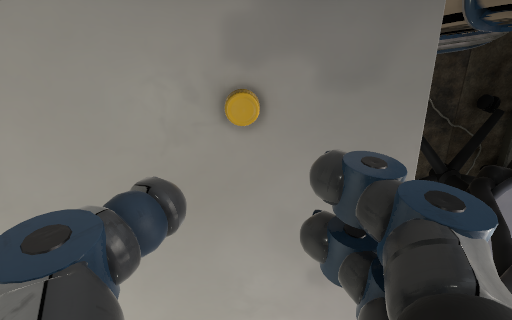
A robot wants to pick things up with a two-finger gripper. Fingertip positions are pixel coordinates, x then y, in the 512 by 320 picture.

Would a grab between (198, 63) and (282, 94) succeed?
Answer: No

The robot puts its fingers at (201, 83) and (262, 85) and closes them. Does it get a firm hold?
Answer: No

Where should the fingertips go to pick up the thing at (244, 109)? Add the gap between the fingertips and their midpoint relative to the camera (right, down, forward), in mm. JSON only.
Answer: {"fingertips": [[213, 105], [271, 106]], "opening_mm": 52, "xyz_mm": [-12, -49, 239]}

